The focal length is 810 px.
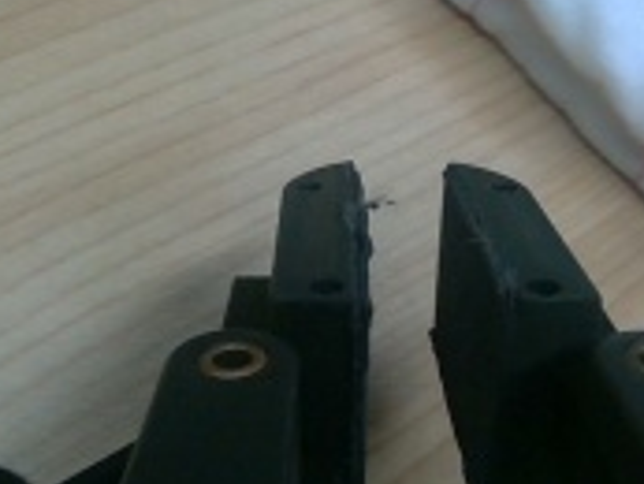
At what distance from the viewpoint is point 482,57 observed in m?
0.157

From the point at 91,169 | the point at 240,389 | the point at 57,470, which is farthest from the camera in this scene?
the point at 91,169

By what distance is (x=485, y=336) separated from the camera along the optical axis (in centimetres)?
7.9

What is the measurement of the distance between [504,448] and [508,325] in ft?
0.039

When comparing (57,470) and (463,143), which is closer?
(57,470)

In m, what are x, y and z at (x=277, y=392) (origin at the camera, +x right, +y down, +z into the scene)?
(-0.004, 0.012, 0.067)

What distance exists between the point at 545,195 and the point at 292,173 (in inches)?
1.75

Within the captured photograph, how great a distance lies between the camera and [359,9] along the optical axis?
0.521 feet

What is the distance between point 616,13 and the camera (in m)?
0.138

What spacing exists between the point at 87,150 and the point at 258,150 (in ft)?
0.093

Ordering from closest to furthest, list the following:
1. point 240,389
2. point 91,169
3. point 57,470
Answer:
point 240,389
point 57,470
point 91,169

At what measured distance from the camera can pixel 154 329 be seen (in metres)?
0.119

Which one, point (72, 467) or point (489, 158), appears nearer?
point (72, 467)

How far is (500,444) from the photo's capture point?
76mm

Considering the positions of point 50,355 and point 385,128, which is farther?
point 385,128

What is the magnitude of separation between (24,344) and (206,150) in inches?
1.70

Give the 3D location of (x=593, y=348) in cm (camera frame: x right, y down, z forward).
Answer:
(2.4, 0.9, 7.1)

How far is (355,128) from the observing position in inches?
5.65

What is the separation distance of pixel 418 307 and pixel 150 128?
0.054m

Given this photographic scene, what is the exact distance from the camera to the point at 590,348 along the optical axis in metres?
0.072

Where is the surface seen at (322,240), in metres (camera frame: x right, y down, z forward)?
(0.000, 0.000, 0.084)

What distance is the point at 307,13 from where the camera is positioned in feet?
0.513
